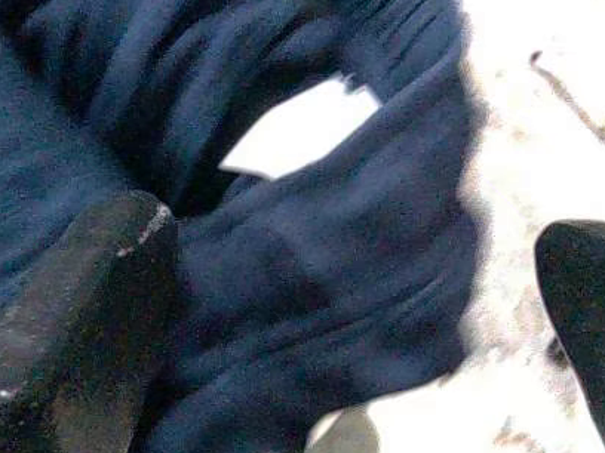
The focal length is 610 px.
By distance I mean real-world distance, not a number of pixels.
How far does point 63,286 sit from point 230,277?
48mm

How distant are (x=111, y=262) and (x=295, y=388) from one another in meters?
0.054

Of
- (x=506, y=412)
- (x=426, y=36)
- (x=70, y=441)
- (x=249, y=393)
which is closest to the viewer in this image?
(x=70, y=441)

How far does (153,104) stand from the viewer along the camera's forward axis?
14.1cm

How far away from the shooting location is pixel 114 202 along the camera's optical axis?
3.47 inches

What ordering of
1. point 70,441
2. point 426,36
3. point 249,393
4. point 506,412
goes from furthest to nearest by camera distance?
point 506,412 → point 426,36 → point 249,393 → point 70,441

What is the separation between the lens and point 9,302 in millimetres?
66

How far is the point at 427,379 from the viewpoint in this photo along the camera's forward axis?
12.4 centimetres

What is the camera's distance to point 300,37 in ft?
0.503

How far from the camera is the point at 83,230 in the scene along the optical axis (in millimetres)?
79

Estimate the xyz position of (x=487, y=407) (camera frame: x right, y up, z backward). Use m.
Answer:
(0.229, -0.225, -0.734)

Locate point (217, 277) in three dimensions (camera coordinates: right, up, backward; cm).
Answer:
(-1.6, -1.0, -11.4)

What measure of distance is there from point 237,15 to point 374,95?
0.041 metres

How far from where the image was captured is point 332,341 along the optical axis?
117mm

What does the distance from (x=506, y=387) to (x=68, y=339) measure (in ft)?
2.519

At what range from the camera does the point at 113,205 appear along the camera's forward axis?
0.087m

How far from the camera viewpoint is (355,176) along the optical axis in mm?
119

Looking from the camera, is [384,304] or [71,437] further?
[384,304]

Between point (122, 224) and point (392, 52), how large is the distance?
0.337 ft

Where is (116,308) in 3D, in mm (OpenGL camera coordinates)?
(-23, -10, -74)

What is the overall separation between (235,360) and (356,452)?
25.07 inches

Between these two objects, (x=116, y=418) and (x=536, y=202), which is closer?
(x=116, y=418)

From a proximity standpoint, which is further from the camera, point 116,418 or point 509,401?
point 509,401
